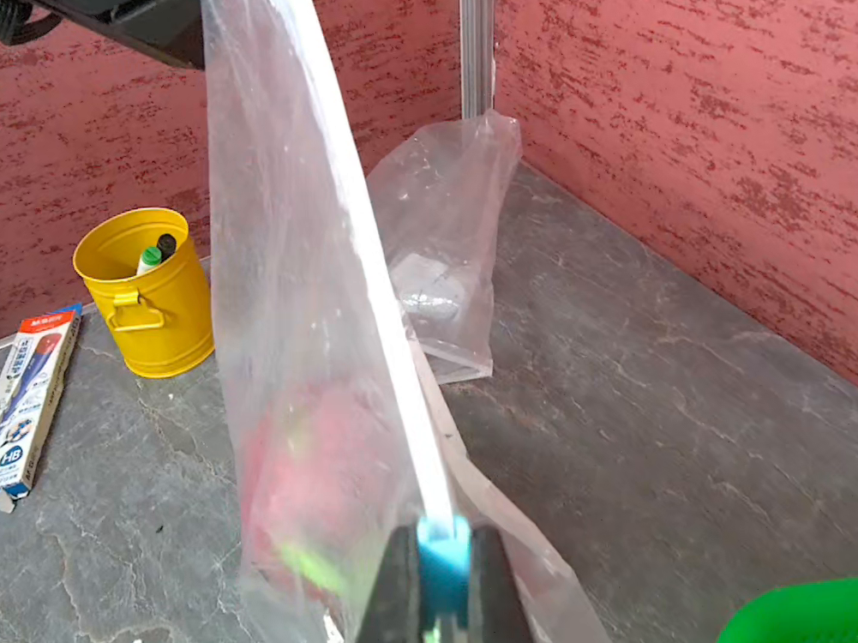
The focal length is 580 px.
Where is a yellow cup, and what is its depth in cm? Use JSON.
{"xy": [154, 307], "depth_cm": 48.3}
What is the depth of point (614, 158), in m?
0.675
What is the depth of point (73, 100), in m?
0.571
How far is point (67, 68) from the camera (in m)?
0.555
